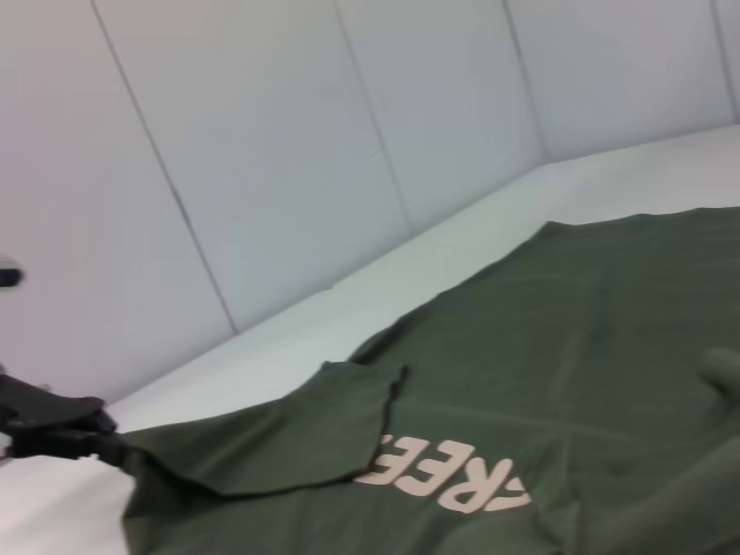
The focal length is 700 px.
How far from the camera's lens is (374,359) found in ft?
2.324

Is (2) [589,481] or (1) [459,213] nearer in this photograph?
(2) [589,481]

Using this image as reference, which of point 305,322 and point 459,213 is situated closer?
point 305,322

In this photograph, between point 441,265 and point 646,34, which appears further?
point 646,34

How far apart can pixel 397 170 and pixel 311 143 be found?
0.179 metres

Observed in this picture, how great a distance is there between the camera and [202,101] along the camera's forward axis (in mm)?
1010

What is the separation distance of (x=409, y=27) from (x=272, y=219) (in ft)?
1.467

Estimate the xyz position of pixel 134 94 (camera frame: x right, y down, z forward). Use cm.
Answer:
(-32.6, -25.1, 95.1)

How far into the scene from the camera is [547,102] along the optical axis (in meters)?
1.362

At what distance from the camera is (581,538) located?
1.168ft

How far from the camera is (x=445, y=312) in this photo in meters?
0.775

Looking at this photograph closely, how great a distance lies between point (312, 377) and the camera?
70.0cm

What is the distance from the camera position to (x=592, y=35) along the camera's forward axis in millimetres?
1229

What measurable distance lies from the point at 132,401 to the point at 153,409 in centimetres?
7.7

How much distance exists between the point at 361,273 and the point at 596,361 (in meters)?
0.621

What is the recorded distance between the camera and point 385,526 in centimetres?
43.1

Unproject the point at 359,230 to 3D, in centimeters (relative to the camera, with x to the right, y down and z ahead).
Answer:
(-3.0, -8.4, 118.2)

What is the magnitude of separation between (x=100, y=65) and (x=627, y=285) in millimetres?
712

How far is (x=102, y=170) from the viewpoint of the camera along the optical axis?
0.922 metres

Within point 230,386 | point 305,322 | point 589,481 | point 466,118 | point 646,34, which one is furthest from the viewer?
point 466,118

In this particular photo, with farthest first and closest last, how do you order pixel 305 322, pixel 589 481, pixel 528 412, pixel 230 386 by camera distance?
pixel 305 322
pixel 230 386
pixel 528 412
pixel 589 481

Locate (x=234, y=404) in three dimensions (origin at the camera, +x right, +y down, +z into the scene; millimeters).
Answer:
(-151, 132, 746)

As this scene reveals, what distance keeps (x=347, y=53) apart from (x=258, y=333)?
0.500 metres
